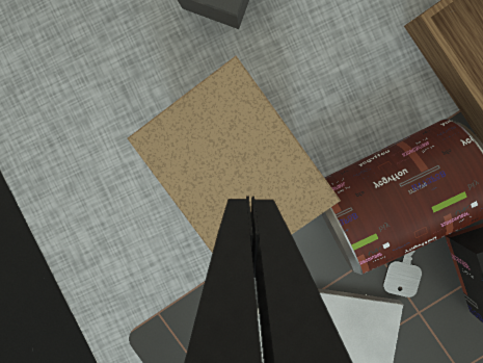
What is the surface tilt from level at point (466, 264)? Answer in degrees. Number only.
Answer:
90
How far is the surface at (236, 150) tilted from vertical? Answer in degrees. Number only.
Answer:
90
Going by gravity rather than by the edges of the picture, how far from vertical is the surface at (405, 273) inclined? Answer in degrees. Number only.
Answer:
90
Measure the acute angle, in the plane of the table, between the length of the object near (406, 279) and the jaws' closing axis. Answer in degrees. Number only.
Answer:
77
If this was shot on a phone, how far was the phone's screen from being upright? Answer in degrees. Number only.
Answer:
83
